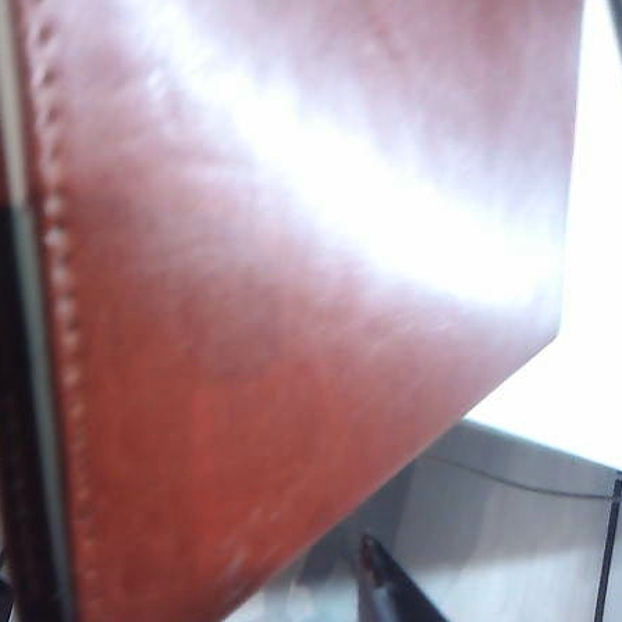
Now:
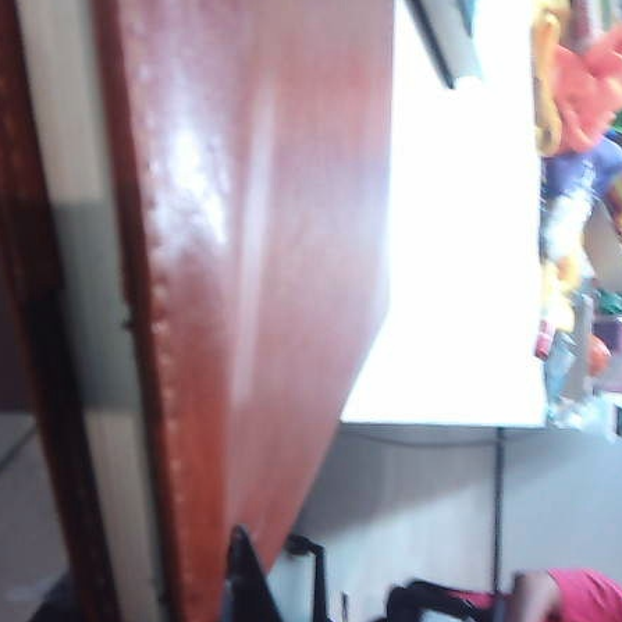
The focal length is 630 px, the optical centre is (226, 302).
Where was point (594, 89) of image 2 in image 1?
out of view
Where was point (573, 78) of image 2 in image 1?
out of view
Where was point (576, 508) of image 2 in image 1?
out of view
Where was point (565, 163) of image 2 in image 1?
out of view
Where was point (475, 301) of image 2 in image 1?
out of view
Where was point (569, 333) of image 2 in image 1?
out of view
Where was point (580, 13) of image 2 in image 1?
out of view
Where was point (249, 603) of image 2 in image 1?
on the gripper
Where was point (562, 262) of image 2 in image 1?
out of view
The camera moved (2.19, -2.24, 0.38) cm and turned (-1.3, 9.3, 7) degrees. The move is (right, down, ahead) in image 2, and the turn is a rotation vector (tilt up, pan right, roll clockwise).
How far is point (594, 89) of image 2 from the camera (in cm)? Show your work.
Same point in image 1: out of view, so can't triangulate
Estimated depth ≈ 84.1 cm
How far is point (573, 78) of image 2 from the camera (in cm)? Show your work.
Same point in image 1: out of view, so can't triangulate
Estimated depth ≈ 82.9 cm
